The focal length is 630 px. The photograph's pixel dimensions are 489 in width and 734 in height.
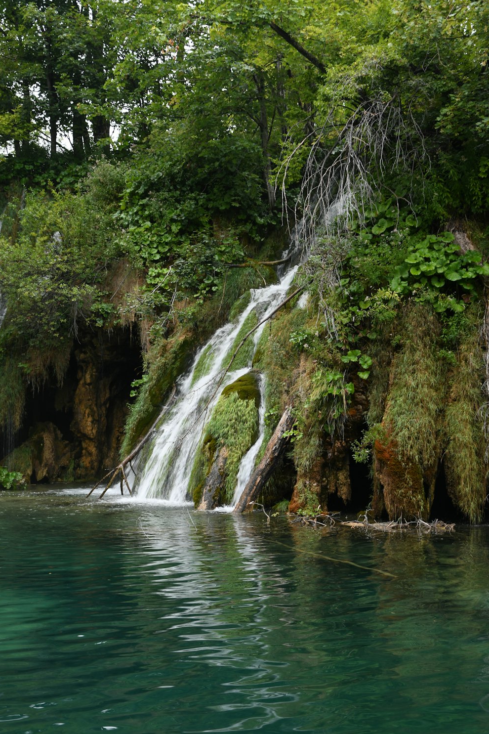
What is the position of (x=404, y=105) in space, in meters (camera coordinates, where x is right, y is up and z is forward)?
(2.39, 3.91, 9.42)

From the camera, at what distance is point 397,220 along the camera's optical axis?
347 inches

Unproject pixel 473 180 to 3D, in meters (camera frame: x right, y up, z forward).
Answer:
(3.19, 2.59, 8.76)

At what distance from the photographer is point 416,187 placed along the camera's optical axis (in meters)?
9.25

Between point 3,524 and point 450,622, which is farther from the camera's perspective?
point 3,524

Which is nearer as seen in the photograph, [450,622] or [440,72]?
[450,622]

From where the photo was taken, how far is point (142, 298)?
47.6ft

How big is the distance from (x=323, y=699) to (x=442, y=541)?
13.9 feet

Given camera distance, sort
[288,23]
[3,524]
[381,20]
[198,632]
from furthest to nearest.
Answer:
[288,23]
[381,20]
[3,524]
[198,632]

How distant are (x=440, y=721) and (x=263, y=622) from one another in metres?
1.44

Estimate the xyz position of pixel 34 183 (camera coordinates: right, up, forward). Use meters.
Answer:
(-7.30, 6.38, 22.00)

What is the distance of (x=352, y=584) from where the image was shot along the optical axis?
4604 mm

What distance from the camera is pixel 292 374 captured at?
9905mm

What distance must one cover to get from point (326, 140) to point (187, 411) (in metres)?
5.60

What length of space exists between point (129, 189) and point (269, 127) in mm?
4654

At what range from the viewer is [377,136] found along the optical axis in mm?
8826

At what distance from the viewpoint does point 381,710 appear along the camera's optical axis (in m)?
2.47

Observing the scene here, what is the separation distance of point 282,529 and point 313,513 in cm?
81

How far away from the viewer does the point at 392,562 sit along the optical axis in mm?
5368

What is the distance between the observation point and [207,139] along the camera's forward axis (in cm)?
1607

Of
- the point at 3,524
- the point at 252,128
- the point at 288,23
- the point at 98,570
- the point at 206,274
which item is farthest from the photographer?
the point at 252,128

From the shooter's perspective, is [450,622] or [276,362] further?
[276,362]

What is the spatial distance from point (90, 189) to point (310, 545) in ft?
49.1
